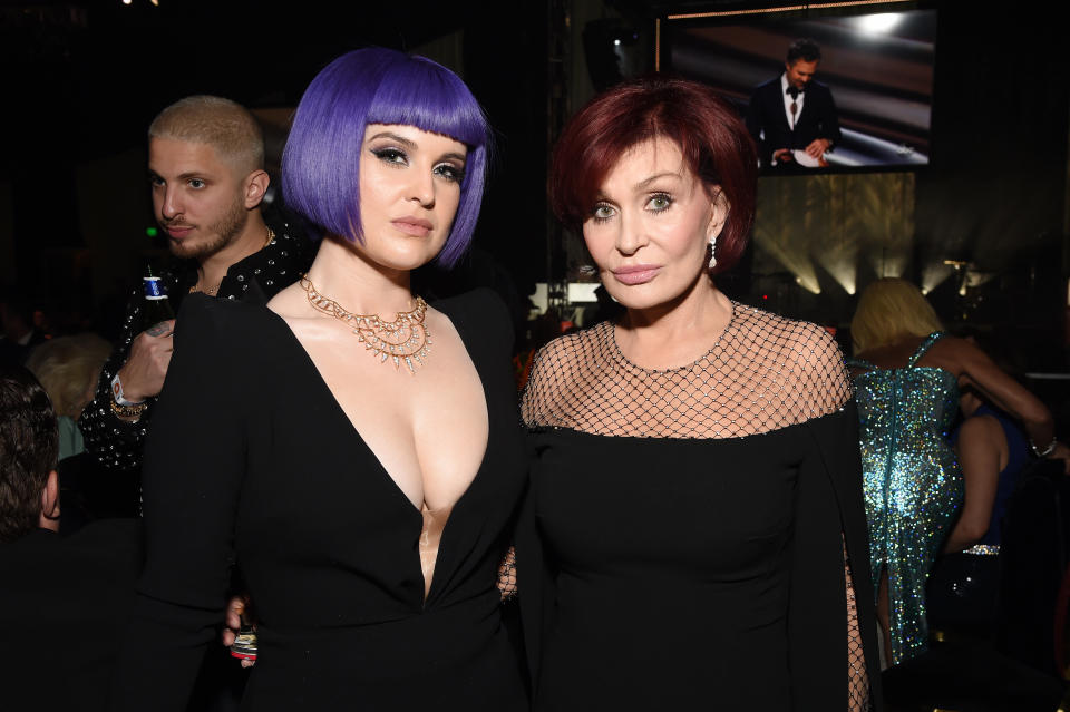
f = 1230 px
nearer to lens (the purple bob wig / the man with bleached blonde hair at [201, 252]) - The purple bob wig
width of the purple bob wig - 0.25 meters
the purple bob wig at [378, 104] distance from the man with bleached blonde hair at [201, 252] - 0.63 meters
